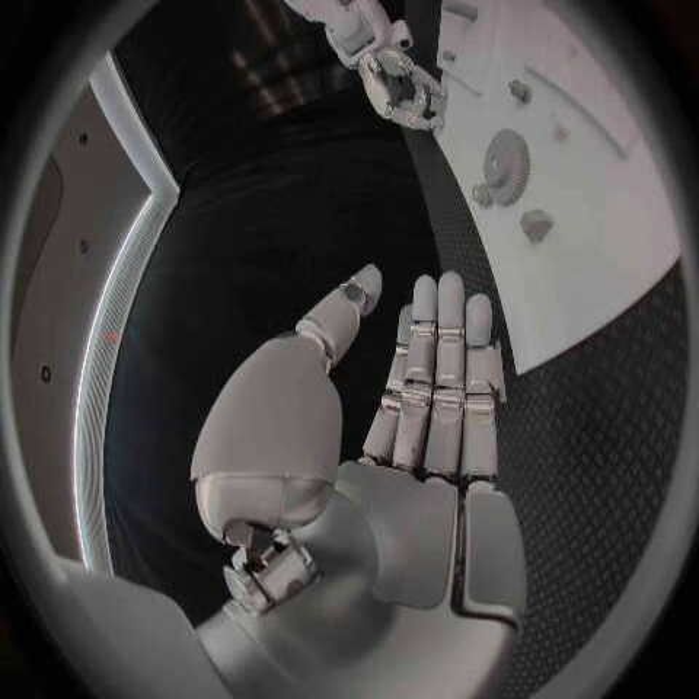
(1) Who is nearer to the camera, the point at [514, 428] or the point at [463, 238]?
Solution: The point at [514, 428]
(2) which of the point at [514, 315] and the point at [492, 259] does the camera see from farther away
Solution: The point at [492, 259]
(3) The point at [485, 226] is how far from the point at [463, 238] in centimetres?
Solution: 7.5 cm
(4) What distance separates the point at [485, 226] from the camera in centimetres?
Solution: 19.0 cm
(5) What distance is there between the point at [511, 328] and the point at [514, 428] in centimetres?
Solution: 8.6 cm
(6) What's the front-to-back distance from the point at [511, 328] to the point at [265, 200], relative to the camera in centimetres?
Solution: 87.1 cm
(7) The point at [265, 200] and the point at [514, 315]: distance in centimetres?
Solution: 133.8 cm
